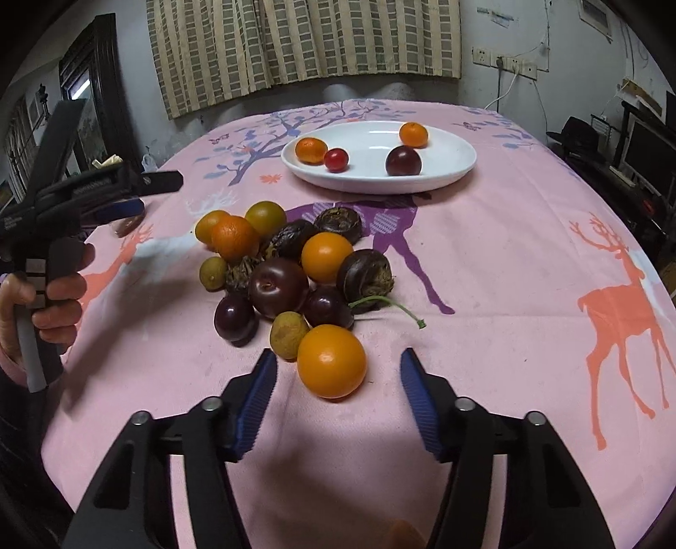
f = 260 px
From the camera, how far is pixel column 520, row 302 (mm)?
153 millimetres
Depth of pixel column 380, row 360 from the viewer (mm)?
144 millimetres
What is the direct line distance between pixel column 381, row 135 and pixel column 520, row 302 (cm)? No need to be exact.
35 centimetres
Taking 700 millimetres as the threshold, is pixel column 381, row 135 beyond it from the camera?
no
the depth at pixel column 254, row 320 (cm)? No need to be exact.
17 centimetres
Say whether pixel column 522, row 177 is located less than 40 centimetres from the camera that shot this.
yes
